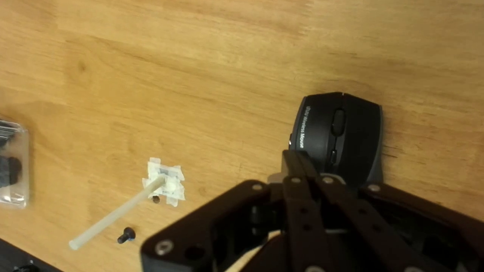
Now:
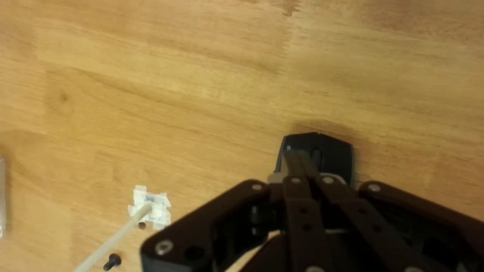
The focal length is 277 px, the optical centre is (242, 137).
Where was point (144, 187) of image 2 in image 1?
[158, 159]
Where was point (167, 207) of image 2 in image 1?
[180, 181]
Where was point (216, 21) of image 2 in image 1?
out of view
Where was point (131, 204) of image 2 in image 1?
[145, 177]
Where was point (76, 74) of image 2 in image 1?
[94, 42]
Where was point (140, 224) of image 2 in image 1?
[153, 198]
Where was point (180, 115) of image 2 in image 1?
[195, 83]
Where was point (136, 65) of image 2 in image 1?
[152, 31]
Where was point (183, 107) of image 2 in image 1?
[198, 74]
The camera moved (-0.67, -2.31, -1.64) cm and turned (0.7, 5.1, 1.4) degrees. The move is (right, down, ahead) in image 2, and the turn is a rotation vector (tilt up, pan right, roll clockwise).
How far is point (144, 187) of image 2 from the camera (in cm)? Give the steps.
In image 1: (158, 159)
Lens distortion: small
Without the rotation = (158, 159) rotated by (-0.7, -5.1, -1.4) degrees = (131, 166)
Parallax in y = 166 - 187 = -21 px
Pixels from centre = 166 - 137 = 29 px
Depth = (focal length × move down - pixels from centre × move ahead) / parallax = (277 × (-2.31) - 29 × (-1.64)) / (-21) = (-639.87 - (-47.56)) / (-21) = -592.31 / (-21) = 28.2 cm
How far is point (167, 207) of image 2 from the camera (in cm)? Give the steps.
In image 1: (180, 181)
Lens distortion: small
Without the rotation = (180, 181) rotated by (-0.7, -5.1, -1.4) degrees = (155, 187)
Parallax in y = 187 - 207 = -20 px
Pixels from centre = 187 - 137 = 50 px
Depth = (focal length × move down - pixels from centre × move ahead) / parallax = (277 × (-2.31) - 50 × (-1.64)) / (-20) = (-639.87 - (-82)) / (-20) = -557.87 / (-20) = 27.9 cm
